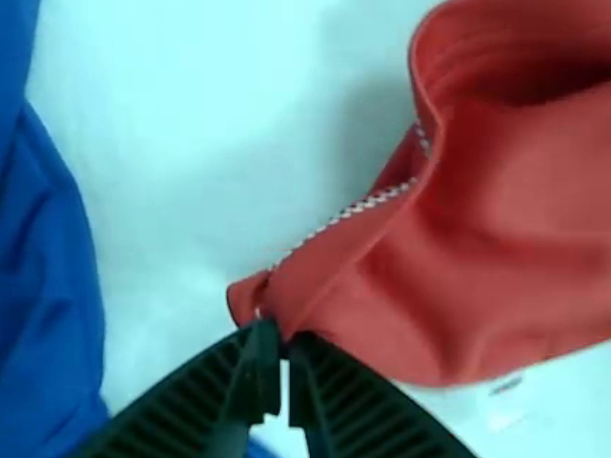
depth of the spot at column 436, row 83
About 0.140m
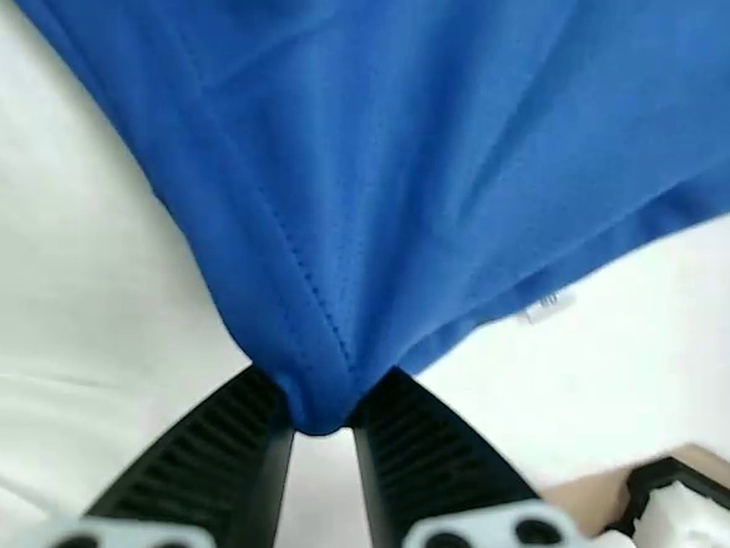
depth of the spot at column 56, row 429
About 0.168m
